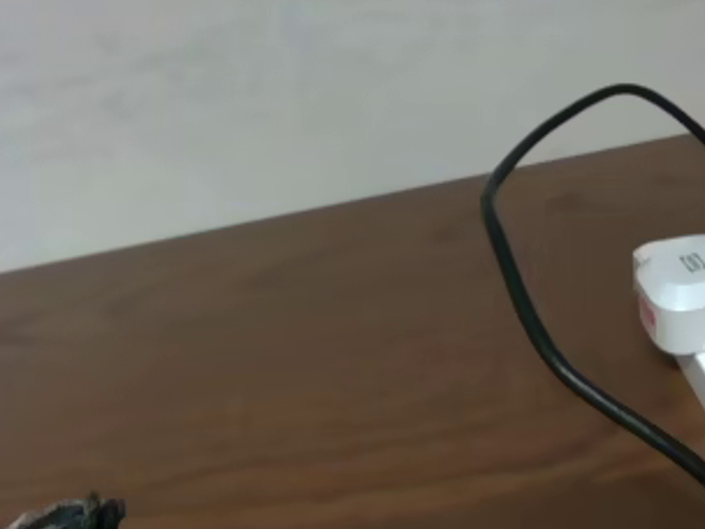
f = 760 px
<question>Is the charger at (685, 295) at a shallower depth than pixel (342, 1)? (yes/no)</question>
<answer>yes</answer>
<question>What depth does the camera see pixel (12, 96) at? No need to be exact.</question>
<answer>Looks like 61 centimetres.</answer>
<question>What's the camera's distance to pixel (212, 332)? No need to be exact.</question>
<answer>Roughly 50 centimetres.</answer>
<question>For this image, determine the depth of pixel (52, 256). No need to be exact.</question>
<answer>The camera is 67 centimetres from pixel (52, 256).</answer>
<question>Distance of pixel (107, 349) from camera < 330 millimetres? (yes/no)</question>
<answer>no</answer>
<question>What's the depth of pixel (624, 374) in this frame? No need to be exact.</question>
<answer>Its depth is about 36 centimetres.</answer>
